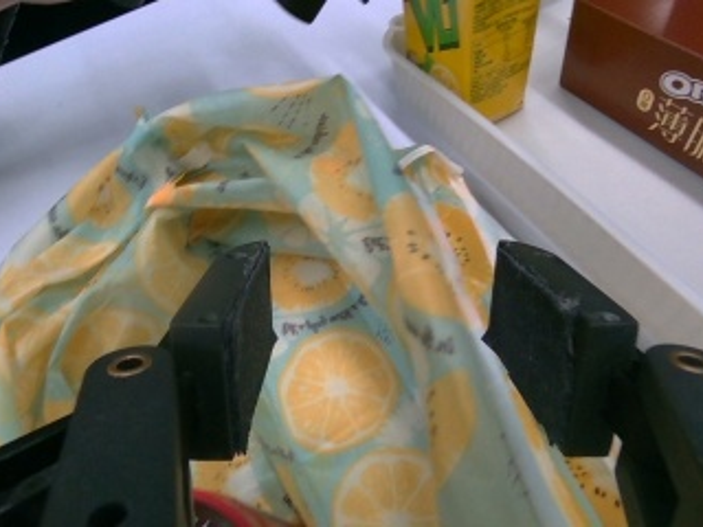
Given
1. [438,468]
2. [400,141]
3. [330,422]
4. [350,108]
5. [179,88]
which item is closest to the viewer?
[438,468]

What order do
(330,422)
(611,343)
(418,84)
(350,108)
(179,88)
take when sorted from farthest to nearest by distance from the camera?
(179,88), (418,84), (330,422), (350,108), (611,343)

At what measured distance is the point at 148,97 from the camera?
0.355 m

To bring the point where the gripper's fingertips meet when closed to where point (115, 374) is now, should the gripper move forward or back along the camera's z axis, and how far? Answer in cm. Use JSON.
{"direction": "back", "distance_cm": 4.2}

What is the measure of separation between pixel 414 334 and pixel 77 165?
0.294 m

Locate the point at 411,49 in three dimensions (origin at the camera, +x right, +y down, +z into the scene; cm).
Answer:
(3.5, -12.5, 27.8)

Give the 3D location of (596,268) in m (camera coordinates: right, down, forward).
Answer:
(0.102, 0.002, 0.198)

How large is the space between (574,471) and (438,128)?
0.598 feet

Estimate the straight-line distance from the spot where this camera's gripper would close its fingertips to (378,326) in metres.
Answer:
0.107

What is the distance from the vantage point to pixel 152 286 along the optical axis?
0.192 m

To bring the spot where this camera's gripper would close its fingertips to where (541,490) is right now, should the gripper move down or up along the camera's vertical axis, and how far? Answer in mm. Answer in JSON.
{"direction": "down", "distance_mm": 44}

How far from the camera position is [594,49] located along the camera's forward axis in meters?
0.241

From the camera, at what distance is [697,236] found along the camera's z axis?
0.693ft

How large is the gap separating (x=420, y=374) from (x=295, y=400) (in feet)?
0.302

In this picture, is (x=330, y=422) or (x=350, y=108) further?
(x=330, y=422)

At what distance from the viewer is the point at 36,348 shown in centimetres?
17.4

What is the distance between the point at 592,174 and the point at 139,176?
0.219m

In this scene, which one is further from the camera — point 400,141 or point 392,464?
point 400,141

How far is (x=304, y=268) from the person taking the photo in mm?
240

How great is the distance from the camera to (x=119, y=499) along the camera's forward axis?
51 millimetres

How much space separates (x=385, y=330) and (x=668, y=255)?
0.425ft

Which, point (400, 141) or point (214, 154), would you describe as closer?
point (214, 154)

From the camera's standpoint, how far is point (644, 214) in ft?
0.730

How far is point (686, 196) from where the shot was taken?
0.732 feet

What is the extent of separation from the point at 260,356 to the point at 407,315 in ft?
0.161

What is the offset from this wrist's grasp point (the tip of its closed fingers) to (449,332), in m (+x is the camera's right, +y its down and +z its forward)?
(0.015, 0.009, 0.006)

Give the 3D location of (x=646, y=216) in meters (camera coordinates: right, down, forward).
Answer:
(0.138, -0.022, 0.221)
